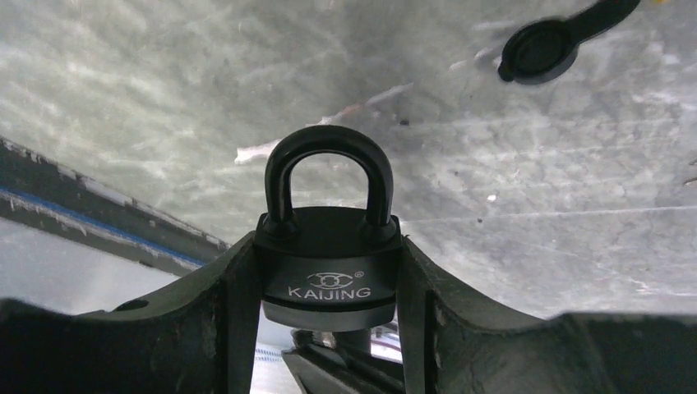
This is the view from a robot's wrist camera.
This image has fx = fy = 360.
**Question:** From where this photo was taken, how far away is the point at (561, 161)? Reply in plain English.
**Answer:** Depth: 20.2 cm.

**Question:** From where this photo was taken, how far away is the point at (551, 347)? Reply in plain English.
**Answer:** Depth: 4.0 cm.

**Question:** From where this photo was taken, how far away is the point at (180, 293)? Reply in plain English.
**Answer:** Depth: 8.3 cm.

**Question:** From where this photo was taken, how far away is the point at (191, 324)? Reply in plain English.
**Answer:** Depth: 7.1 cm.

**Question:** From where this photo was taken, how far away is the point at (71, 281)? Reply in plain English.
**Answer:** Depth: 44.4 cm.

**Question:** From where this photo was taken, how far away is the point at (413, 231)? Reply in plain English.
**Answer:** Depth: 28.7 cm.

